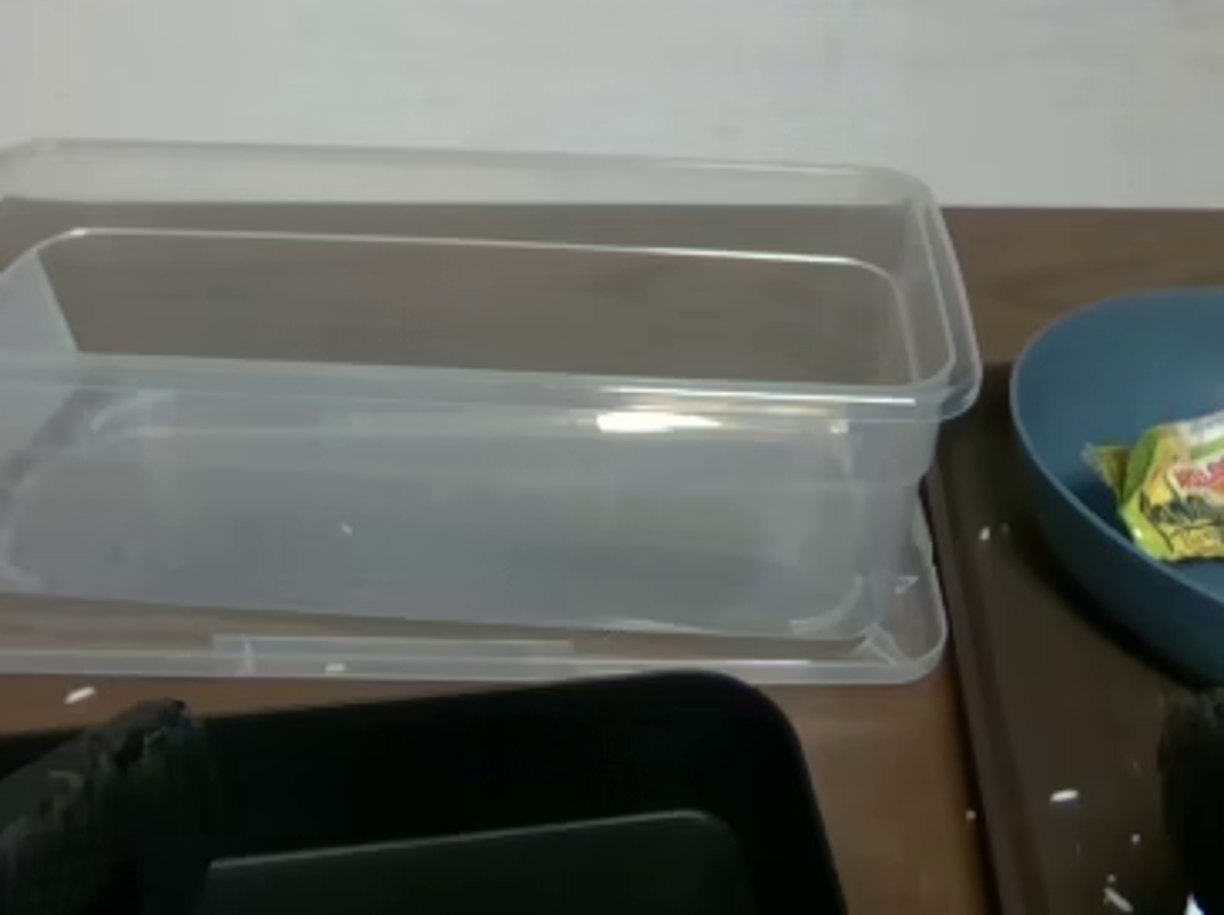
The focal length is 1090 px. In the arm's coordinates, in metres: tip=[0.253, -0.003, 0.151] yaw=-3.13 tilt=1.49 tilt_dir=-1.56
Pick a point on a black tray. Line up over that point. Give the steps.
Black tray: pixel (440, 839)
Going straight down, the gripper lands: below the image
Gap right in the image ≈ -0.054 m
Gap up in the image ≈ 0.107 m
Image right, in the arm's axes = (cos(yaw), sin(yaw)) = (cos(-3.13), sin(-3.13)) = (-1.000, -0.012)
Image up, in the arm's axes = (-sin(yaw), cos(yaw)) = (0.012, -1.000)
Move = gap right × image right + gap up × image up = -0.054 × (-1.000, -0.012) + 0.107 × (0.012, -1.000) = (0.055, -0.106) m
Target = tip + move = (0.253, -0.003) + (0.055, -0.106) = (0.308, -0.109) m
Distance to move = √(0.055² + (-0.106)²) = 0.119 m
Lined up already (within 0.02 m)? 0.119 ≥ 0.02, so no
